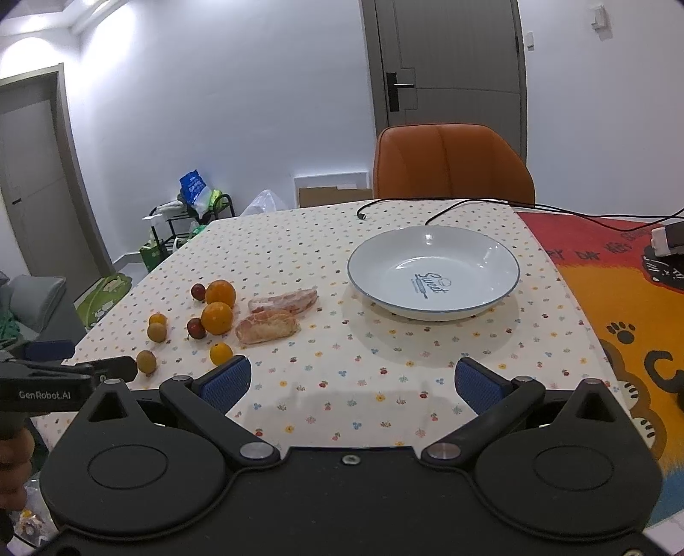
What distance is the bare plate at (434, 272) from the camera at? Around 0.41 meters.
Find the depth of the fruits at (222, 310). Around 0.35 meters.
Need to know if the surface at (358, 19) is further from the camera than the surface at (329, 283). Yes.
Looking at this photo, what's the depth of the surface at (133, 53)? Around 1.45 meters.
Please report the distance between the lens and the surface at (215, 32). Around 1.39 meters.
How much greater is the camera distance to the surface at (367, 125) than to the surface at (614, 392)? Around 1.44 meters.
camera to the surface at (172, 96) distance pls Around 1.64 meters.
